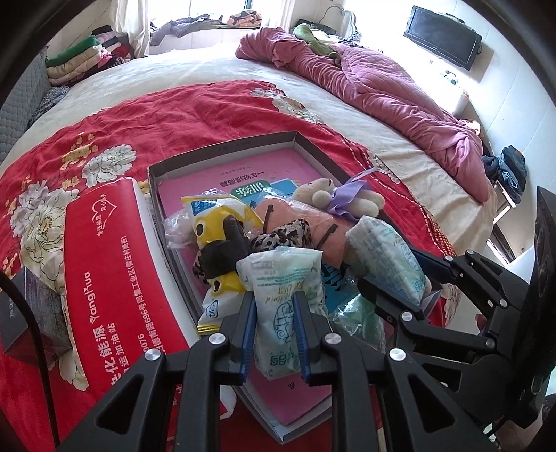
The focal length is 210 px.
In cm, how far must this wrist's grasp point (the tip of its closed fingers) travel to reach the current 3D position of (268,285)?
1.8

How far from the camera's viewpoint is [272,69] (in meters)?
0.685

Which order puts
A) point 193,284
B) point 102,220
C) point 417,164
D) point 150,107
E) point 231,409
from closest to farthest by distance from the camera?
1. point 231,409
2. point 102,220
3. point 193,284
4. point 150,107
5. point 417,164

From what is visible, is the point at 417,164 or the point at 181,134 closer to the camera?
the point at 181,134

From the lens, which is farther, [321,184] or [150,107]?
[150,107]

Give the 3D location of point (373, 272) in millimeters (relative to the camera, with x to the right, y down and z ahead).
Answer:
(70, 21, 142)

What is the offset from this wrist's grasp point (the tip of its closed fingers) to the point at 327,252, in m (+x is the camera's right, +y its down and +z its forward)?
(0.041, -0.027, 0.038)

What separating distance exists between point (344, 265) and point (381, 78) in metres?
0.755

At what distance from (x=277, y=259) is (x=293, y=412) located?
128 mm

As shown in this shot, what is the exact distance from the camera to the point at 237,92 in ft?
1.429

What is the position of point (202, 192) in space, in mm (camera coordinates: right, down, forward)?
(-88, -61, 240)

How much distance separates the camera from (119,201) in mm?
122

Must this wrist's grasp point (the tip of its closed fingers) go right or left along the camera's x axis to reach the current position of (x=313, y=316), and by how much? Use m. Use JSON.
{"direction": "right", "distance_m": 0.018}

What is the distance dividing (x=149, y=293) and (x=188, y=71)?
0.881 meters

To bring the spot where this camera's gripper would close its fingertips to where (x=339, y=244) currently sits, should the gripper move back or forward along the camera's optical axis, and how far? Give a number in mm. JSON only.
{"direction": "forward", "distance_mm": 33}

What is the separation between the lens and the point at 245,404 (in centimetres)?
11.2

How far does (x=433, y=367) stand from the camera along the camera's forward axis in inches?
2.71

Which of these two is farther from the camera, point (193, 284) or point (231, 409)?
point (193, 284)

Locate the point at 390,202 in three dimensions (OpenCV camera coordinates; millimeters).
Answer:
(180, -64, 296)

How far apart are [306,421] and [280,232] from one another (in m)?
0.149

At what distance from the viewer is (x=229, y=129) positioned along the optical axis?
1.090ft

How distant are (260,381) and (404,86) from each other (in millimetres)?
909

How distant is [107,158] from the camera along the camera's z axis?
260 millimetres

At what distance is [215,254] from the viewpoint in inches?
5.44

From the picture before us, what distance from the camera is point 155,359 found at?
0.063m

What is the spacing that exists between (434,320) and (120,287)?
31.3cm

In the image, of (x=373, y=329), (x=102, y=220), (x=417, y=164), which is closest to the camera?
(x=102, y=220)
